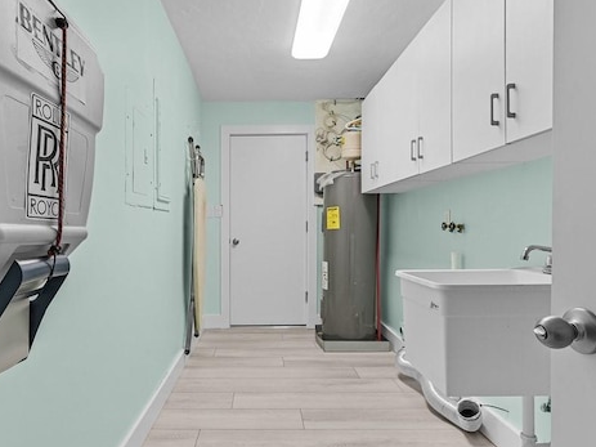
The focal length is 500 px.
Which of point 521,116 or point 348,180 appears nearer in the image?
point 521,116

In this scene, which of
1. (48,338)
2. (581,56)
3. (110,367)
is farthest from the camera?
(110,367)

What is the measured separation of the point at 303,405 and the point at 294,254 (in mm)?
2310

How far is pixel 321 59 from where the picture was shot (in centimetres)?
375

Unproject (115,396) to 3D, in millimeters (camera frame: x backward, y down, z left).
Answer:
(-1852, 661, 701)

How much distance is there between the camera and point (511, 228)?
232cm

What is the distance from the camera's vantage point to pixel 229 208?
16.1 ft

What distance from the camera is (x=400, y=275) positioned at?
77.1 inches

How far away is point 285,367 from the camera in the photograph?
3490mm

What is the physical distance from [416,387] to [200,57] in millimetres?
2715

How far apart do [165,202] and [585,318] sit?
2.45 metres

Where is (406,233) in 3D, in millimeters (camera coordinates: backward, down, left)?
(-3955, 81, -828)

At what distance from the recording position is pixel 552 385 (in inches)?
30.6

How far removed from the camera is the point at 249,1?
277cm

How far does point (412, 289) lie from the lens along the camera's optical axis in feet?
6.11

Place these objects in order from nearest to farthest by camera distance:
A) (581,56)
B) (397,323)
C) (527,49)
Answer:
1. (581,56)
2. (527,49)
3. (397,323)

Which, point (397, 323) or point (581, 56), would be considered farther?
point (397, 323)

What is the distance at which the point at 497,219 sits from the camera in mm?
2464

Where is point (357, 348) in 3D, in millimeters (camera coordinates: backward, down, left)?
(-4009, 992, -463)

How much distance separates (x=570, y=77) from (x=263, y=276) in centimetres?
432

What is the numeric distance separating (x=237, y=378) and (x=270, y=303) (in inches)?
68.2

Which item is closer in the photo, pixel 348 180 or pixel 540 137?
pixel 540 137

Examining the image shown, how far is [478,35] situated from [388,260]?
2.79m
